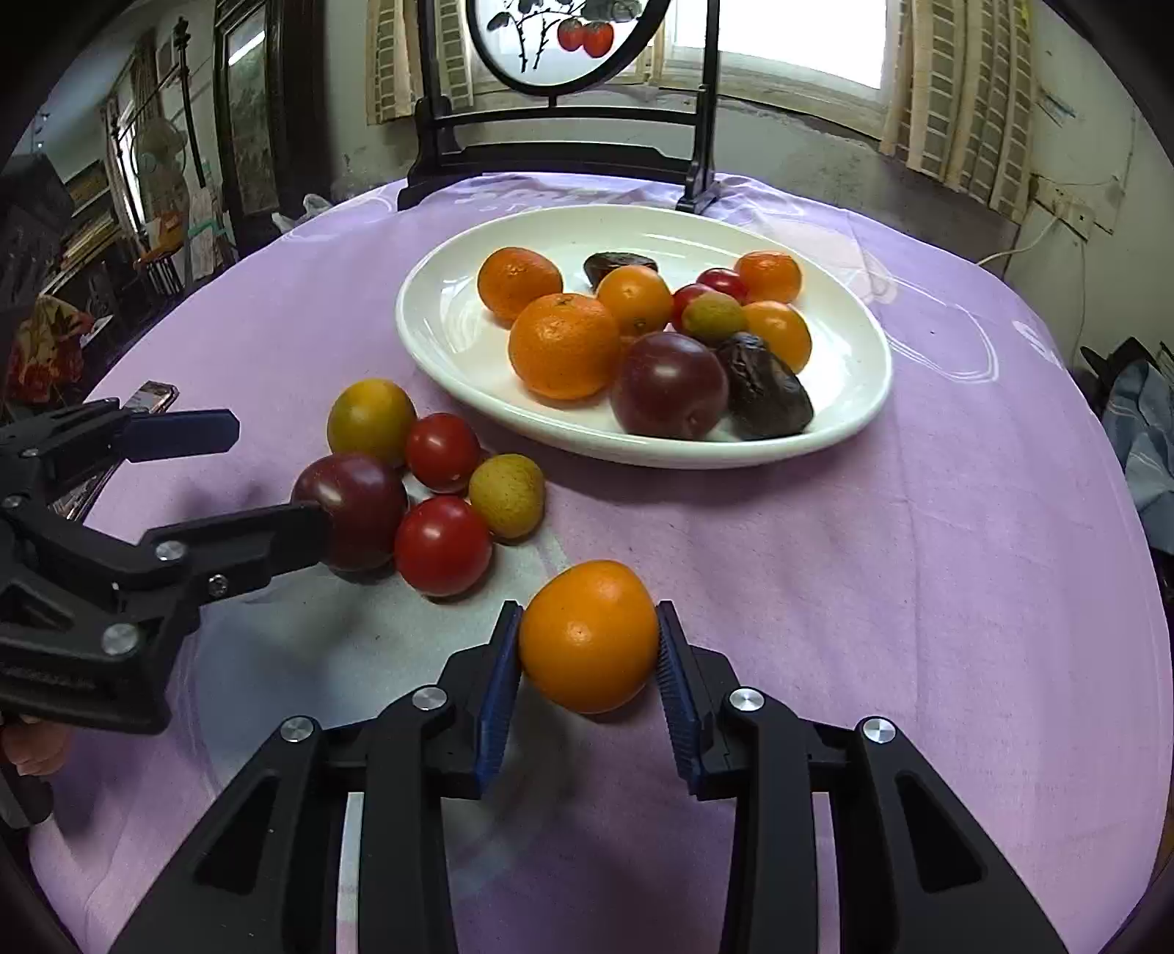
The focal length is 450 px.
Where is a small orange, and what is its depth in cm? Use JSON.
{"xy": [589, 635], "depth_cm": 9.7}
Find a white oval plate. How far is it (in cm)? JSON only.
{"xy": [852, 412], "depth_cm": 15.3}
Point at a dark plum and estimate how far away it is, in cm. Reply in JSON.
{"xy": [356, 507], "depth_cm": 12.1}
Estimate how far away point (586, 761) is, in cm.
10.8
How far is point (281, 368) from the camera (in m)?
0.220
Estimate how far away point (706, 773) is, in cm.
6.3
